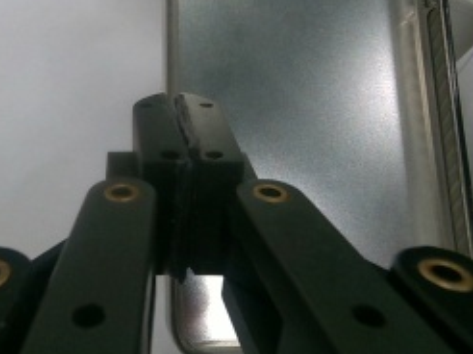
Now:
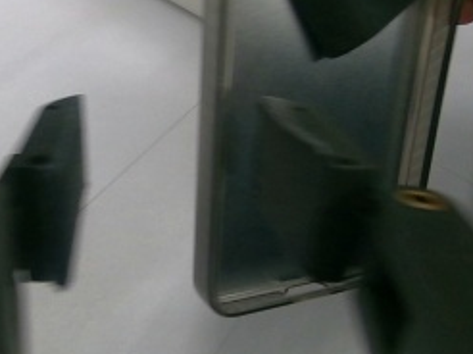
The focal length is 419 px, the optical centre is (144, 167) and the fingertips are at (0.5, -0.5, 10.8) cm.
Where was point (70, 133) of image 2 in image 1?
[179, 107]
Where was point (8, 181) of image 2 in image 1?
[144, 152]
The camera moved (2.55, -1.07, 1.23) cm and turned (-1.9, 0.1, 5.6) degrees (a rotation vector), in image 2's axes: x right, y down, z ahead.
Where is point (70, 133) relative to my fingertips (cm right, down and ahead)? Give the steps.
In image 1: (179, 107)
Lens distortion: small
With the camera's turn undone = (179, 107) rotated by (1.9, -0.1, -5.6) degrees = (172, 90)
Parallax in x = 172 - 70 = 102 px
Pixels from centre = 172 - 144 = 28 px
Depth = (focal length * move right - pixels from centre * move ahead) / parallax = (419 * 2.55 - 28 * 1.23) / 102 = (1068.45 - 34.44) / 102 = 1034.01 / 102 = 10.1 cm
Right of the camera = (x - centre x) * depth / focal length = (70 - 144) * 10.1 / 419 = -1.8 cm
Down from the camera = (y - centre y) * depth / focal length = (133 - 167) * 10.1 / 419 = -0.8 cm
From the fingertips = (right, down, depth) - fingertips = (-1.8, -0.8, 10.1) - (0.5, -0.5, 10.8) = (-2.3, -0.3, -0.7) cm
If I closed now, would that point be between the fingertips? maybe
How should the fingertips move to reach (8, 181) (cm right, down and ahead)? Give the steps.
In image 1: (144, 152)
Lens distortion: small
With the camera's turn undone = (144, 152) rotated by (1.9, -0.1, -5.6) degrees = (141, 138)
Parallax in x = 141 - 8 = 133 px
Pixels from centre = 141 - 144 = -3 px
Depth = (focal length * move right - pixels from centre * move ahead) / parallax = (419 * 2.55 - (-3) * 1.23) / 133 = (1068.45 - (-3.69)) / 133 = 1072.14 / 133 = 8.1 cm
Right of the camera = (x - centre x) * depth / focal length = (8 - 144) * 8.1 / 419 = -2.6 cm
Down from the camera = (y - centre y) * depth / focal length = (181 - 167) * 8.1 / 419 = 0.3 cm
From the fingertips = (right, down, depth) - fingertips = (-2.6, 0.3, 8.1) - (0.5, -0.5, 10.8) = (-3.1, 0.8, -2.7) cm
If I closed now, would that point be between the fingertips? maybe
